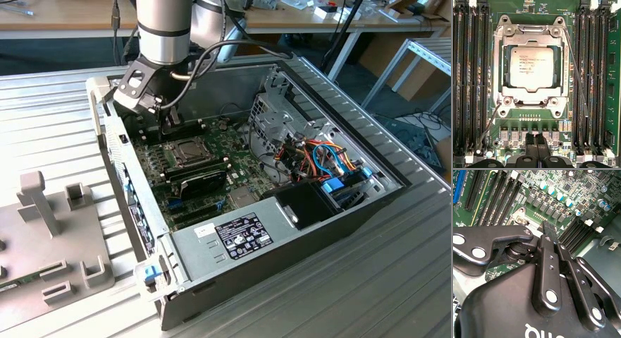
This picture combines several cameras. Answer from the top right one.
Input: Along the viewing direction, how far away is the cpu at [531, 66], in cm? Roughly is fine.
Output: 21
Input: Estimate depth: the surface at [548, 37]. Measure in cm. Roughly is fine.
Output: 21
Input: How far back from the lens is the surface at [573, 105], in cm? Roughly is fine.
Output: 23
